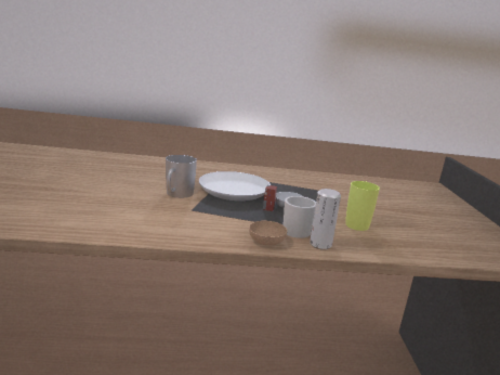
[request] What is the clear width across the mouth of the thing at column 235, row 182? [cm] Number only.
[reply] 21.2
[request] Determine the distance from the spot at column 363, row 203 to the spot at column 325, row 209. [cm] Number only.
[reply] 17.8
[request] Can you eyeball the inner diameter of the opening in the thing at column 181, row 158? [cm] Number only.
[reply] 8.1
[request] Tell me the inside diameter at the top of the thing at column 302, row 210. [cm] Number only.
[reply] 6.8
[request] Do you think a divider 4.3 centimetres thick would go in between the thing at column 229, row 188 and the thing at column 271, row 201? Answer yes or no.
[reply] no
